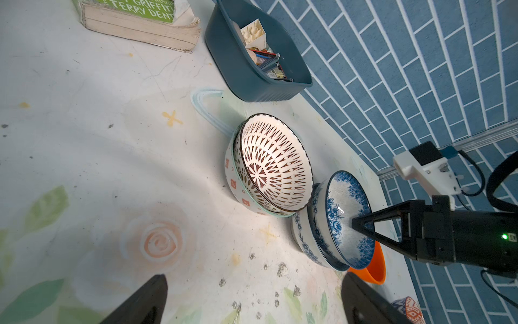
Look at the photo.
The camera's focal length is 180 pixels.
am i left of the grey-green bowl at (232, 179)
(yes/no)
no
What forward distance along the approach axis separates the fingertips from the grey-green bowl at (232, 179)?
about 10.5 centimeters
